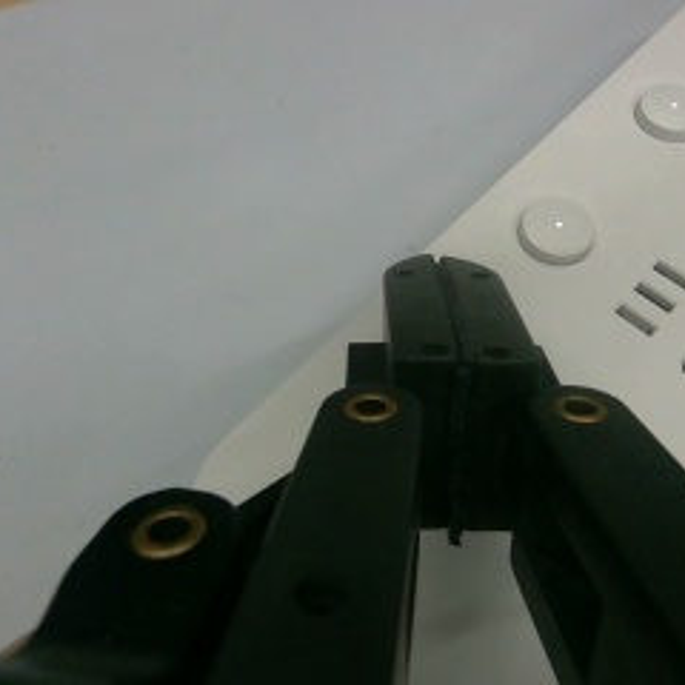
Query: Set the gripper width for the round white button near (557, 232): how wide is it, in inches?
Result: 0.6 inches
